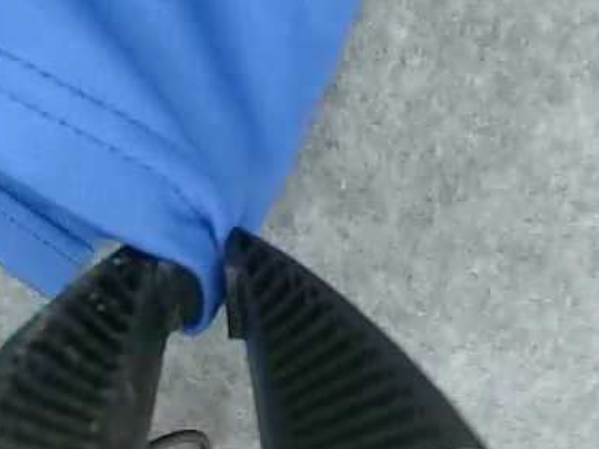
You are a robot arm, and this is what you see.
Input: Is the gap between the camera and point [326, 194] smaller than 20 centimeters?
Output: no
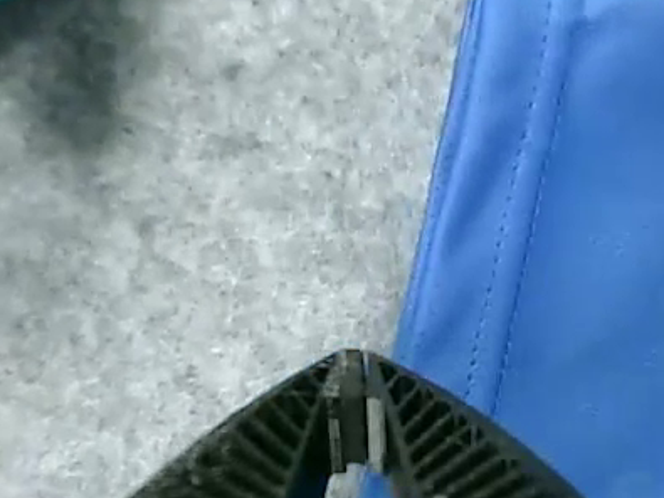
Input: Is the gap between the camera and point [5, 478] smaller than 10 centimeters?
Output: no
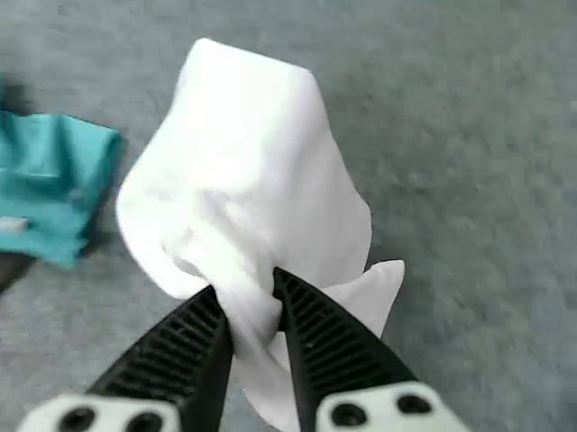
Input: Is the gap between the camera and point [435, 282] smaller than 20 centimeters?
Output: no
